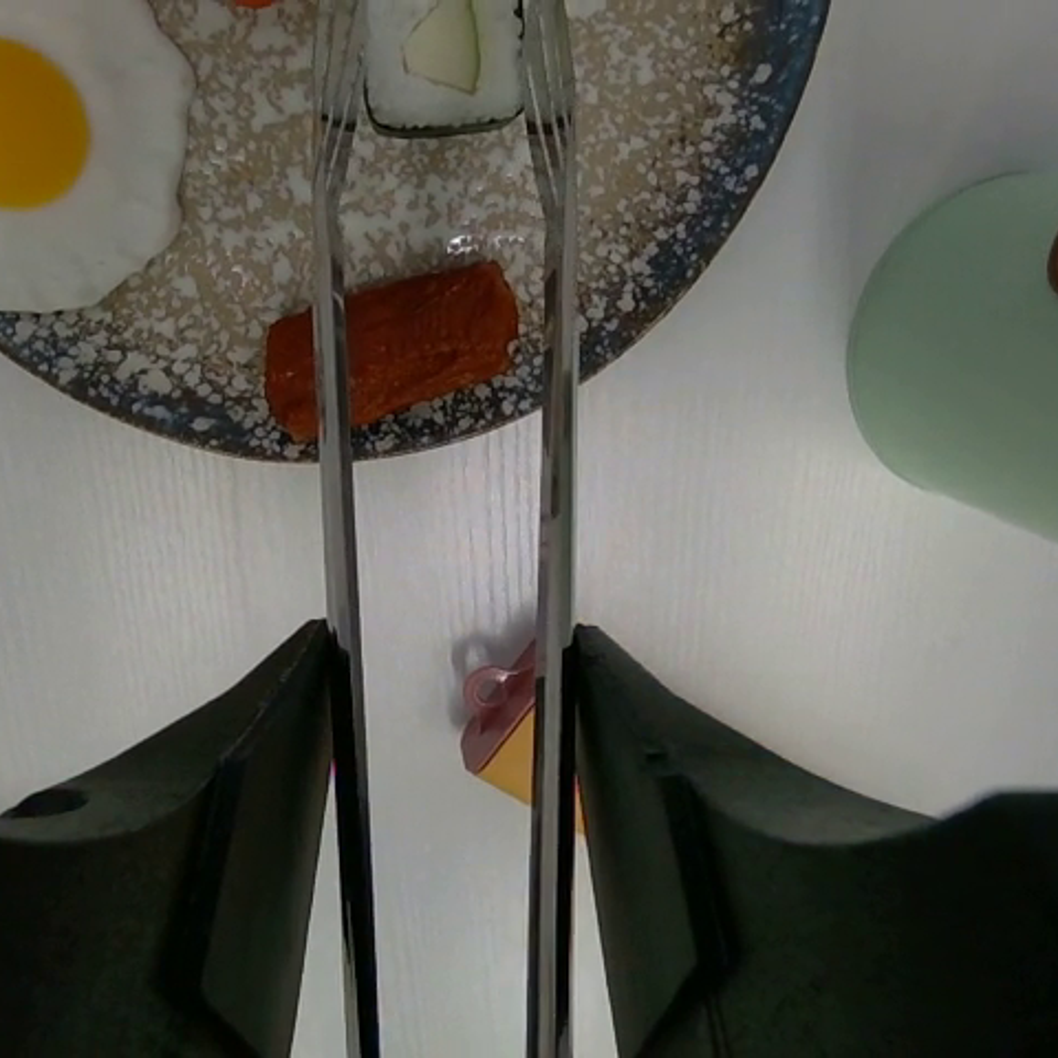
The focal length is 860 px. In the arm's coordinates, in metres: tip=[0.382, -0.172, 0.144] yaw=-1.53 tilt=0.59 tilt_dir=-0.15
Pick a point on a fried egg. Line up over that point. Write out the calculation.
Fried egg: pixel (3, 137)
Where the gripper would land: (412, 481)
Error right in the image ≈ -0.104 m
Error up in the image ≈ 0.095 m
Image right, in the arm's axes = (cos(yaw), sin(yaw)) = (cos(-1.53), sin(-1.53)) = (0.041, -0.999)
Image up, in the arm's axes = (-sin(yaw), cos(yaw)) = (0.999, 0.041)
Move = error right * image right + error up * image up = -0.104 * (0.041, -0.999) + 0.095 * (0.999, 0.041) = (0.091, 0.108) m
New position = tip + move = (0.382, -0.172) + (0.091, 0.108) = (0.473, -0.064) m
Distance to move = sqrt(0.091^2 + 0.108^2) = 0.141 m
Lined up already (within 0.02 m)? 0.141 >= 0.02, so no
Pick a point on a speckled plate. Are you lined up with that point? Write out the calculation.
Speckled plate: pixel (688, 82)
Where the gripper would land: (412, 481)
Error right in the image ≈ 0.077 m
Error up in the image ≈ 0.116 m
Image right, in the arm's axes = (cos(yaw), sin(yaw)) = (cos(-1.53), sin(-1.53)) = (0.041, -0.999)
Image up, in the arm's axes = (-sin(yaw), cos(yaw)) = (0.999, 0.041)
Move = error right * image right + error up * image up = 0.077 * (0.041, -0.999) + 0.116 * (0.999, 0.041) = (0.119, -0.072) m
New position = tip + move = (0.382, -0.172) + (0.119, -0.072) = (0.501, -0.244) m
Distance to move = sqrt(0.119^2 + (-0.072)^2) = 0.139 m
Lined up (within 0.02 m)? 0.139 >= 0.02, so no
